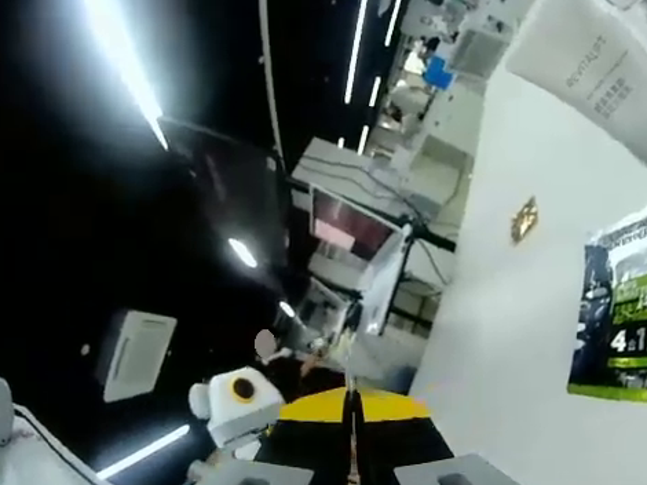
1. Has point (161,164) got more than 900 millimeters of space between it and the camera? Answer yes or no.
yes
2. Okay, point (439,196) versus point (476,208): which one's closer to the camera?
point (476,208)
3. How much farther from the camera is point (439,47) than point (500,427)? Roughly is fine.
about 2080 millimeters
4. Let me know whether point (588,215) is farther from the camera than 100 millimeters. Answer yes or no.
yes
